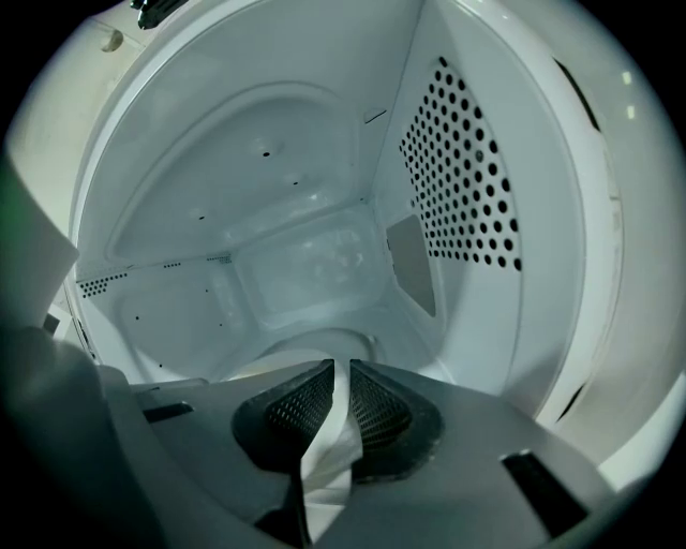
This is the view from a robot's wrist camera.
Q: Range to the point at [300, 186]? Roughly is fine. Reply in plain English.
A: That's 7 in.
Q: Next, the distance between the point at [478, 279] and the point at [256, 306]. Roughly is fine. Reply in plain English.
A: ~14 in
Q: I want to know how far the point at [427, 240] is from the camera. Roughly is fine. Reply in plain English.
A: 3 in or so.
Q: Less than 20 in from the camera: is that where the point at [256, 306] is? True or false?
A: True
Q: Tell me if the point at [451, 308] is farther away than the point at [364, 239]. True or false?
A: False
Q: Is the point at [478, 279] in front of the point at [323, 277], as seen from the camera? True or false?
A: True
